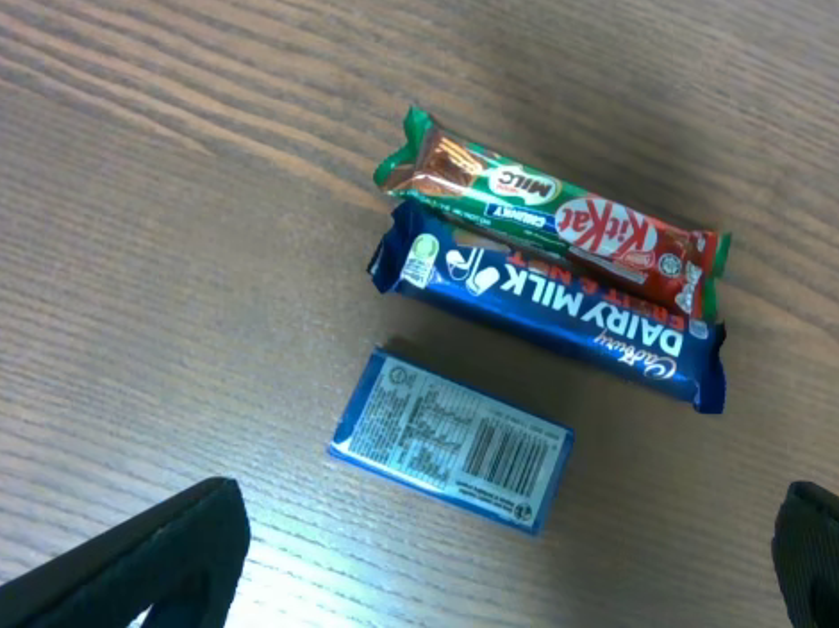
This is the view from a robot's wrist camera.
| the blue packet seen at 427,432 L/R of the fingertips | left |
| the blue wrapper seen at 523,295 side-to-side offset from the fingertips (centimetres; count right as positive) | 0.7 |
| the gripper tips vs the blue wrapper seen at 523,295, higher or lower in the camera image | lower |
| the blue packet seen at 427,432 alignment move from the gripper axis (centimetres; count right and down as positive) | [-2.5, 5.1] |
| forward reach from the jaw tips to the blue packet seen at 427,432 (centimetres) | 8.6 |
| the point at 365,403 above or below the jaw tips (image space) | above |
